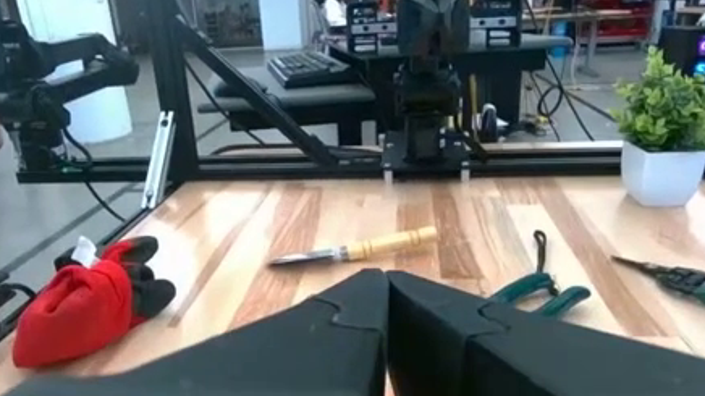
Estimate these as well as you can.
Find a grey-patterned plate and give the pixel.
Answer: I can't find the grey-patterned plate in this picture.
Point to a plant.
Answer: (x=667, y=120)
